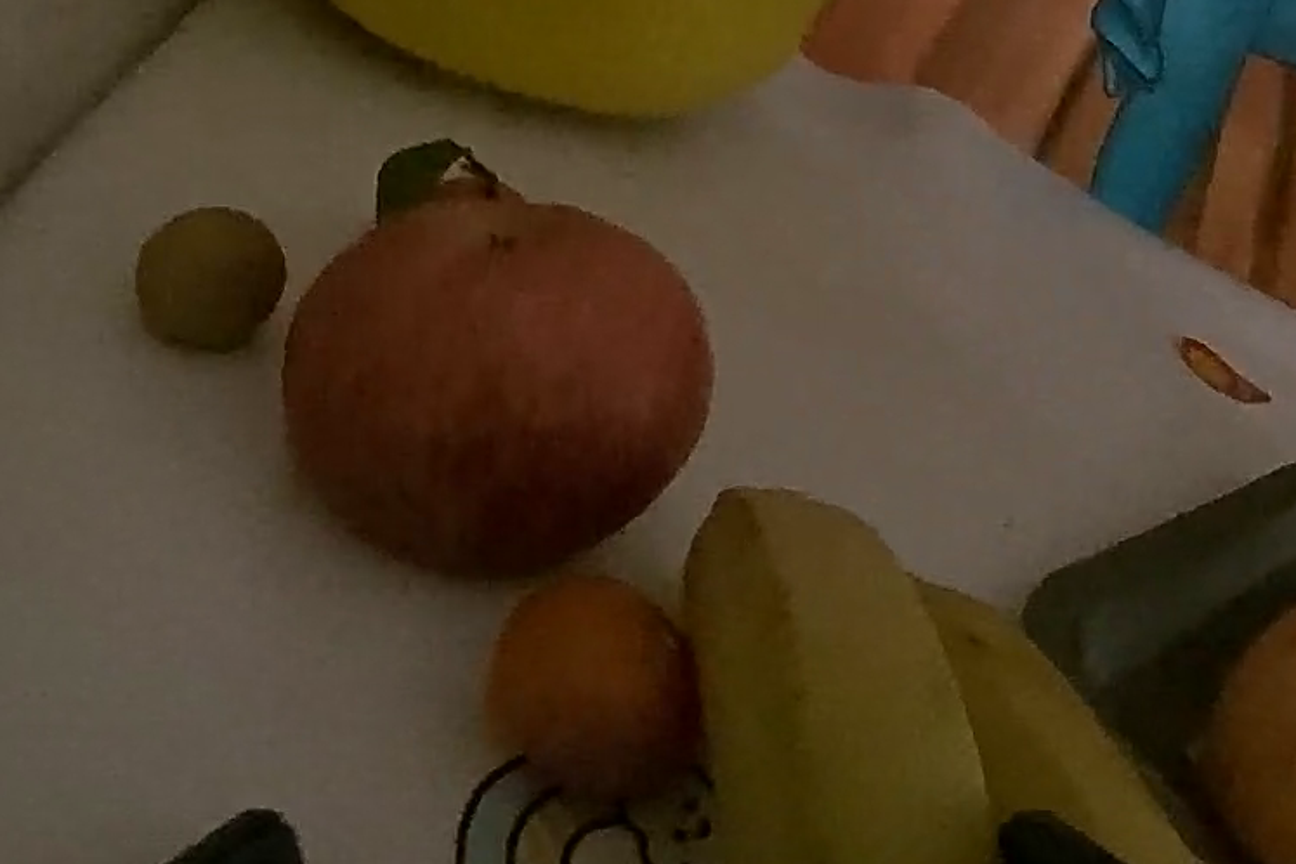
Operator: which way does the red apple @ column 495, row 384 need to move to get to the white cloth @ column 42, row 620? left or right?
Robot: left
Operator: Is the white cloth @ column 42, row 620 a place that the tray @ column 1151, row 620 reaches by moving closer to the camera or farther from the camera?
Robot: closer
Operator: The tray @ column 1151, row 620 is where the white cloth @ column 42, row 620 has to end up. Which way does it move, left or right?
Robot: right
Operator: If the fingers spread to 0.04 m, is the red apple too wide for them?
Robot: yes
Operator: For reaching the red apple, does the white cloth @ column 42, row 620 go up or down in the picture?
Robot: up
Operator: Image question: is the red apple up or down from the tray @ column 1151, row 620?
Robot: up
